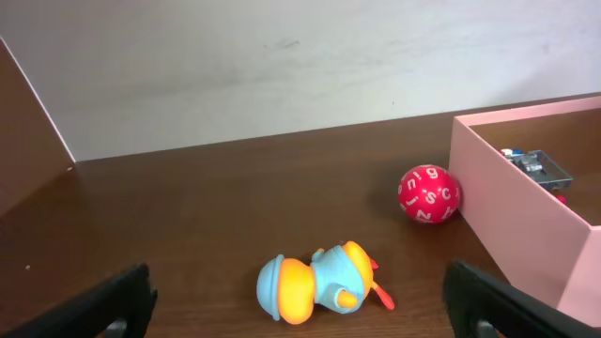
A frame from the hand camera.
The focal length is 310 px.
Turning the picture a quarter turn clockwise, is the red numbered ball then above or below the duck toy?
Answer: Below.
Would you need to add to the red numbered ball's x-coordinate to reach the centre's x?
Answer: No.
Which of the red numbered ball or the duck toy has the larger y coordinate if y increases downward in the image?
Answer: The duck toy.
